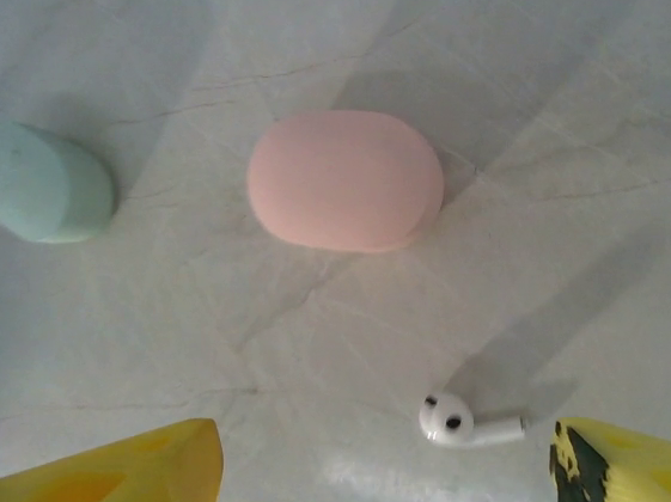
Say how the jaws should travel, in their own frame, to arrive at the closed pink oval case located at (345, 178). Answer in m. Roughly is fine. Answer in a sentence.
The TCP reaches the closed pink oval case located at (345, 178) after a tool-frame translation of 0.01m left, 0.04m up and 0.06m forward.

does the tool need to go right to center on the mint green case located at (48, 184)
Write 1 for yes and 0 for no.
0

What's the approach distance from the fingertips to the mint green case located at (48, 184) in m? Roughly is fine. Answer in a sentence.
In the pointing direction, the distance still to close between the jaws and the mint green case located at (48, 184) is 0.10m.

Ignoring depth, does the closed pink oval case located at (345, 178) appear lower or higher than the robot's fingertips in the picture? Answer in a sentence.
In the picture, the closed pink oval case located at (345, 178) appears higher than the robot's fingertips.

